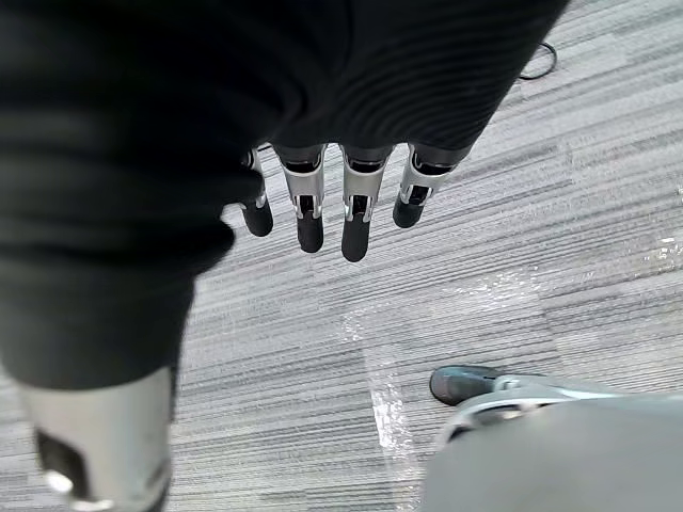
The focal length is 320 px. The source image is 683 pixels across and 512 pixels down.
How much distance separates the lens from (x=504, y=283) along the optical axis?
1.778ft

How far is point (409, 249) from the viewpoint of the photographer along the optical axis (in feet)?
1.978

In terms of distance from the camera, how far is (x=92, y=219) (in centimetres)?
4.2

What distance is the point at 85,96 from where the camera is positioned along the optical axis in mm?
36

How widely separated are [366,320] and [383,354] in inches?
2.67

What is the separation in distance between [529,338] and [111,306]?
0.592 metres

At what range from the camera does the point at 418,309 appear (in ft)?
1.879

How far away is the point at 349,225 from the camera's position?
0.529 ft

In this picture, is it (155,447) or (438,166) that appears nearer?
(155,447)

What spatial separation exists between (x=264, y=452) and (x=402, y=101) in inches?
26.74

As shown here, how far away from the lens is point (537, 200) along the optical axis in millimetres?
556

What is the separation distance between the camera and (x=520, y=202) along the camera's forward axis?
0.564 metres

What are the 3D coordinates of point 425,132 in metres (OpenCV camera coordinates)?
(0.022, -0.032, 0.077)

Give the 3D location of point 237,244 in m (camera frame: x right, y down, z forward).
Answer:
(-0.217, -0.053, 0.733)

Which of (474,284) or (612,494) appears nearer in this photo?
(612,494)

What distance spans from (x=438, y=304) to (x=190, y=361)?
21.18 inches

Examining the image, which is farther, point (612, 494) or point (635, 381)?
point (635, 381)

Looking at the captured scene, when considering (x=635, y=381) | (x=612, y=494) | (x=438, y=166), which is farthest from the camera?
(x=635, y=381)

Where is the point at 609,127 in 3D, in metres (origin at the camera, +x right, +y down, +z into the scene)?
(0.479, -0.243, 0.547)

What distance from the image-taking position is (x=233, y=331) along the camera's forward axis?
686 mm

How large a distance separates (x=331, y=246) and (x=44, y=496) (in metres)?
0.954

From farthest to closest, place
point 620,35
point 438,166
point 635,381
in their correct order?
point 620,35 → point 635,381 → point 438,166

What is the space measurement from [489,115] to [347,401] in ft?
1.878
